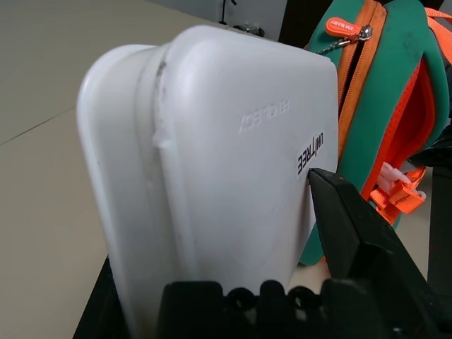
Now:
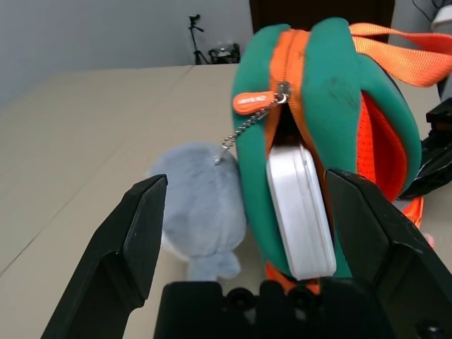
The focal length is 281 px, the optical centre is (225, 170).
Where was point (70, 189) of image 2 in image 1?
hidden
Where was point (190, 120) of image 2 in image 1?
hidden
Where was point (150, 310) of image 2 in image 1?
hidden
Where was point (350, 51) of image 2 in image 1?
[426, 20]
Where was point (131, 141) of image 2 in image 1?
hidden
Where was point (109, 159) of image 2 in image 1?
hidden
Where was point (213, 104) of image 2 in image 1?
hidden
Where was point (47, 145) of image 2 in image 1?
[75, 44]
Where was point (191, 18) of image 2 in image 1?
out of view
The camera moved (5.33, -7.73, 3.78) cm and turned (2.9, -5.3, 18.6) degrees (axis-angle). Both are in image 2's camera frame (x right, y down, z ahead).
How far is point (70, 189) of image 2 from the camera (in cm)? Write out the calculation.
Match in image 1: hidden, so can't triangulate
Estimated depth ≈ 47.5 cm
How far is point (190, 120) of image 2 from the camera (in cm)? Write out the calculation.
Match in image 1: hidden, so can't triangulate
Estimated depth ≈ 58.5 cm
